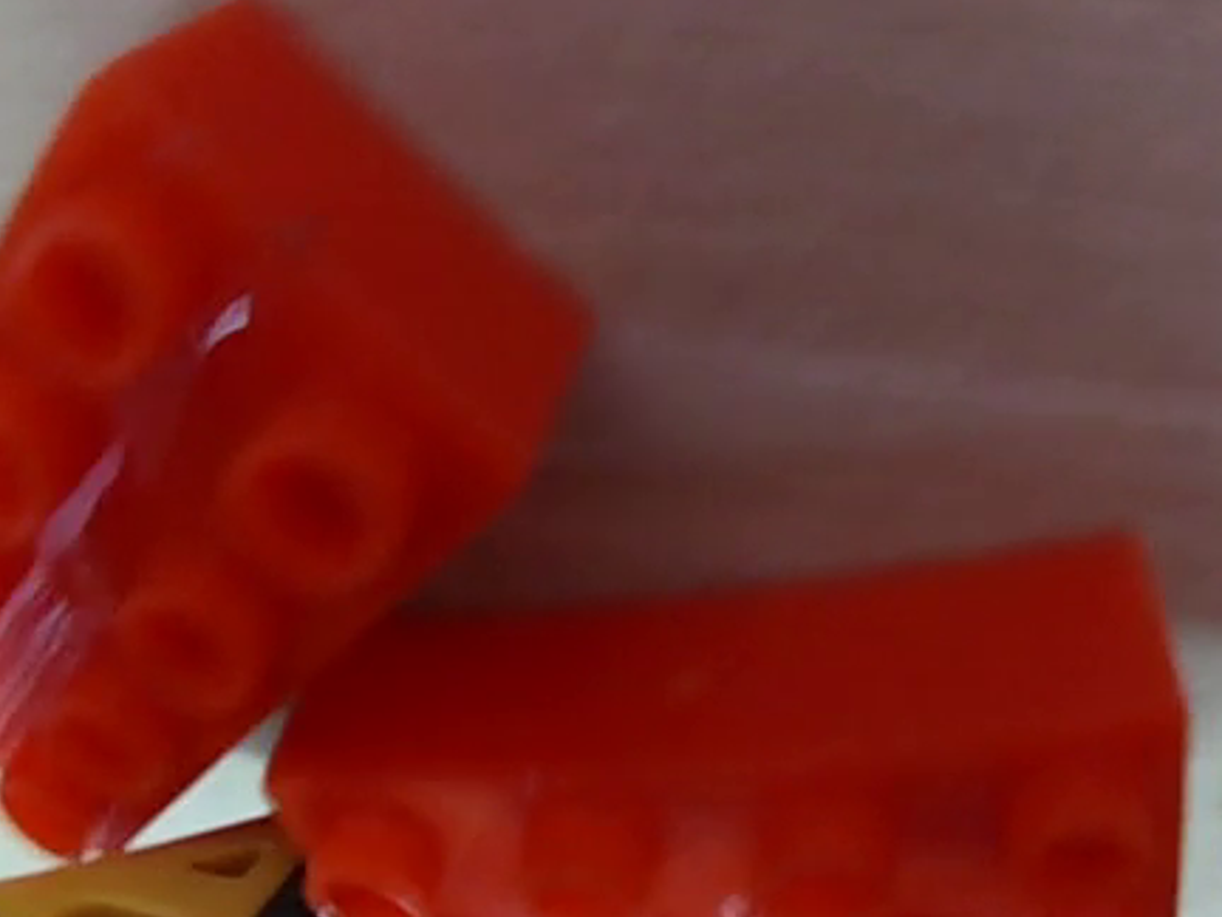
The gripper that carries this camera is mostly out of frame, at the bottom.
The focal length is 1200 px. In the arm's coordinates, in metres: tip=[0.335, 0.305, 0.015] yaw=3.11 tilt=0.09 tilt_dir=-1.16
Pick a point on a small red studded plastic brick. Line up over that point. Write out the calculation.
Small red studded plastic brick: pixel (847, 802)
Where the gripper would land: (820, 880)
Gap right in the picture ≈ 0.001 m
Gap up in the picture ≈ 0.024 m
Picture right, in the arm's axes = (cos(yaw), sin(yaw)) = (cos(3.11), sin(3.11)) = (-1.000, 0.032)
Picture up, in the arm's axes = (-sin(yaw), cos(yaw)) = (-0.032, -1.000)
Move = gap right × picture right + gap up × picture up = 0.001 × (-1.000, 0.032) + 0.024 × (-0.032, -1.000) = (-0.002, -0.024) m
New position = tip + move = (0.335, 0.305) + (-0.002, -0.024) = (0.333, 0.281) m
Distance to move = √((-0.002)² + (-0.024)²) = 0.024 m
Lined up already (within 0.02 m)? 0.024 ≥ 0.02, so no
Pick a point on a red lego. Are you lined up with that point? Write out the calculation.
Red lego: pixel (250, 363)
Where the gripper would land: (820, 880)
Gap right in the picture ≈ -0.031 m
Gap up in the picture ≈ 0.053 m
Picture right, in the arm's axes = (cos(yaw), sin(yaw)) = (cos(3.11), sin(3.11)) = (-1.000, 0.032)
Picture up, in the arm's axes = (-sin(yaw), cos(yaw)) = (-0.032, -1.000)
Move = gap right × picture right + gap up × picture up = -0.031 × (-1.000, 0.032) + 0.053 × (-0.032, -1.000) = (0.029, -0.054) m
New position = tip + move = (0.335, 0.305) + (0.029, -0.054) = (0.364, 0.251) m
Distance to move = √(0.029² + (-0.054)²) = 0.061 m
Lined up (within 0.02 m)? 0.061 ≥ 0.02, so no
